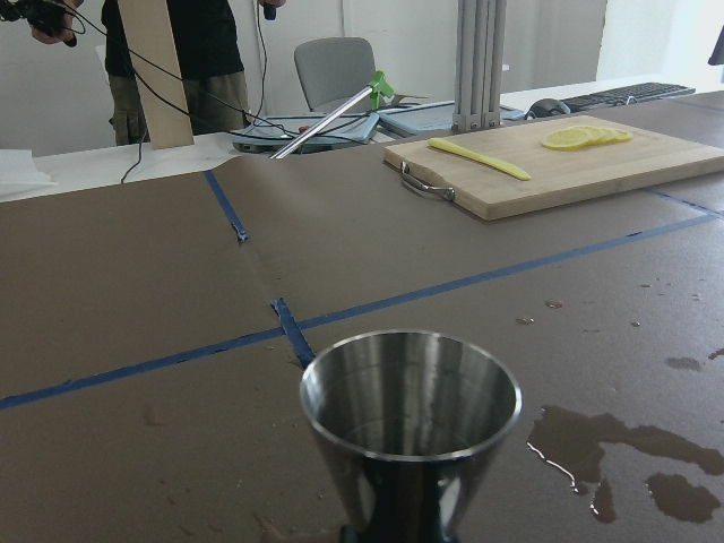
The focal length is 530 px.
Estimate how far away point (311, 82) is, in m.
2.19
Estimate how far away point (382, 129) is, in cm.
124.4
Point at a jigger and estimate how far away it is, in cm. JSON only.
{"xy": [411, 410], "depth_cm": 19.3}
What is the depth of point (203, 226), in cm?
51.3
